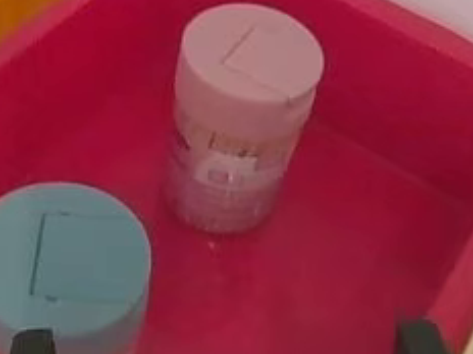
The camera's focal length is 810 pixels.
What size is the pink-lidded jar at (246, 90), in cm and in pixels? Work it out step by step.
Actual size ≈ 8.9 cm
Opposite edges: (223, 232), (260, 7)
Size in pixels = √((260 − 223)² + (232 − 7)²) = 228 px
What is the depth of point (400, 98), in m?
0.336
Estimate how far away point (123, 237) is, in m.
0.218
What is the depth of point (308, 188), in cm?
34.6
